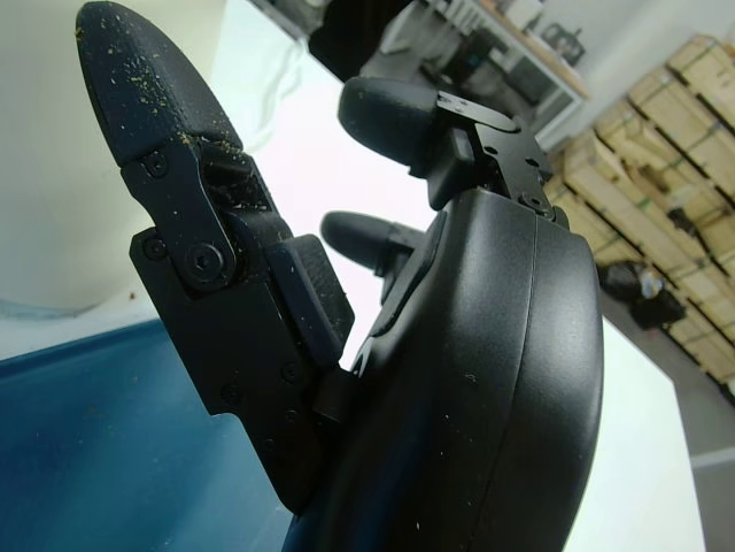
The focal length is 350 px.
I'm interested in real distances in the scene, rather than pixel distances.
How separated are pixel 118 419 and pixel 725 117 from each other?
130.60 inches

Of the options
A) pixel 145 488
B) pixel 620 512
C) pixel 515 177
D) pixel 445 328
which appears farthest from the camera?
pixel 620 512

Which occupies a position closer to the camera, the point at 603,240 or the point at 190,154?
the point at 190,154

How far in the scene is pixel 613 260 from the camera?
2.575 meters

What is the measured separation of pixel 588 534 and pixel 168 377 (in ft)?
1.147

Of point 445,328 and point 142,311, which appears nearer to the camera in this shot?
point 445,328

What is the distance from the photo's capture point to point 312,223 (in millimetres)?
314

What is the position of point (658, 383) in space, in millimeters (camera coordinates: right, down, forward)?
(444, 165, 503)

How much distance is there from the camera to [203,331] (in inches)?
2.85

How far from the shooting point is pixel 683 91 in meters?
2.176

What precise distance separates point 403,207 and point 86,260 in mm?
306

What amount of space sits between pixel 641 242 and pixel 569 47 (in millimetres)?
1716

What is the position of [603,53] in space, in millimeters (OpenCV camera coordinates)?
(1974, -1752, 2736)

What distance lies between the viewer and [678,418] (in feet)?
1.574

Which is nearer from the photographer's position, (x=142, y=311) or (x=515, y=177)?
(x=515, y=177)

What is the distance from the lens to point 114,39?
0.214ft

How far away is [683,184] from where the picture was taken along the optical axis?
2266 millimetres

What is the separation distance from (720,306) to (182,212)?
11.607 feet

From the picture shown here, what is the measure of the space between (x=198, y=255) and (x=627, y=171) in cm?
295.7

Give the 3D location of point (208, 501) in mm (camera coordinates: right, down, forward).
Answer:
(-70, 108, 162)

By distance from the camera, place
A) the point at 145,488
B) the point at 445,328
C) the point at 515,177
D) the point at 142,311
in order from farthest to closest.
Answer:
the point at 142,311, the point at 145,488, the point at 515,177, the point at 445,328

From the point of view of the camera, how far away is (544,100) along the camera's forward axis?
9.013 feet

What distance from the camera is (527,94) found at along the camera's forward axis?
9.125 feet
